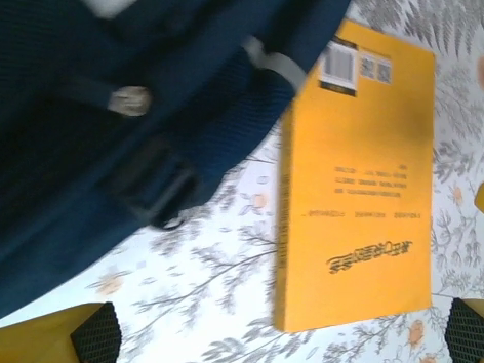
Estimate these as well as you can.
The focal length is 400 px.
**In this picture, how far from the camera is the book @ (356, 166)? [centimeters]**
27.9 centimeters

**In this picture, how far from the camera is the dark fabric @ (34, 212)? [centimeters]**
13.1 centimeters

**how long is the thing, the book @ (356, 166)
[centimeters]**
20.7 centimeters

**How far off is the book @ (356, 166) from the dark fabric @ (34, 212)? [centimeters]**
20.2 centimeters

